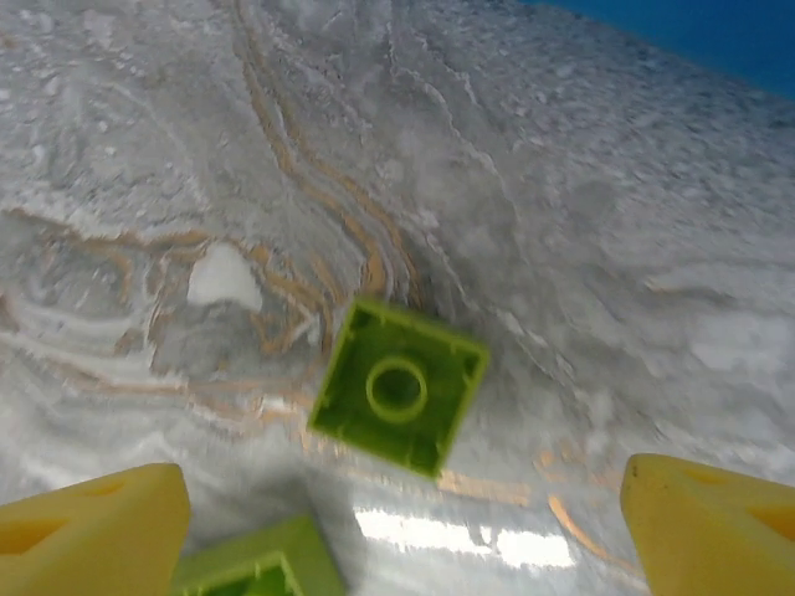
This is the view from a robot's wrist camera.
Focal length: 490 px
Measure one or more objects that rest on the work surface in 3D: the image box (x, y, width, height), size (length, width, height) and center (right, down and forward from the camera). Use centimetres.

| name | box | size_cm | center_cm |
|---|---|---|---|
| green plastic toy brick | [308, 298, 181, 180] | [3.2, 3.2, 2.3] | [0.1, 1.9, 11.6] |

